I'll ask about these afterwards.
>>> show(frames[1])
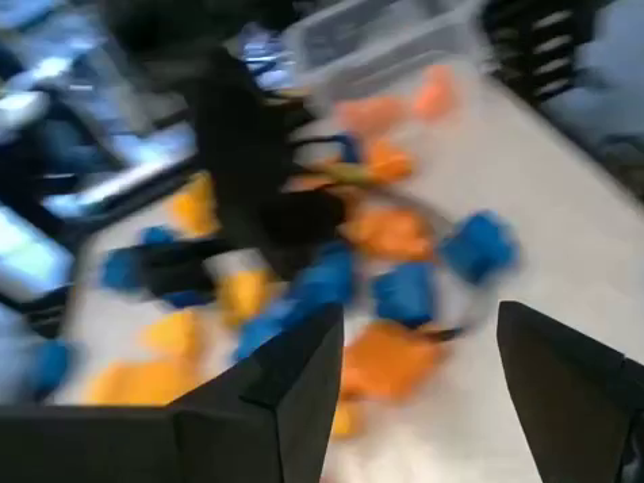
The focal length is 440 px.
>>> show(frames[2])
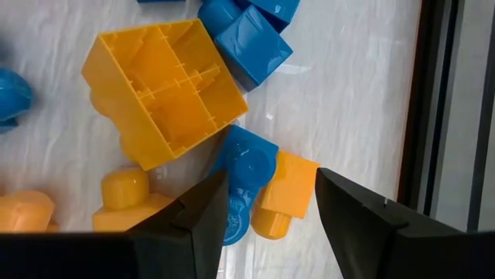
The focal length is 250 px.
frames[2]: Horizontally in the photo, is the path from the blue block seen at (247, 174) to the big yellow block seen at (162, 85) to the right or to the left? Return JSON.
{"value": "left"}
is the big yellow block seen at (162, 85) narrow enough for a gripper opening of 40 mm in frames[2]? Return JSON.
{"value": false}
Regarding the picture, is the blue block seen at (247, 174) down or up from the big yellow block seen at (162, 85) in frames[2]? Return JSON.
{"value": "down"}
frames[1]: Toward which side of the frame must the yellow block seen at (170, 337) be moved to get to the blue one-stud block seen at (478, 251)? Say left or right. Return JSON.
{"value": "right"}
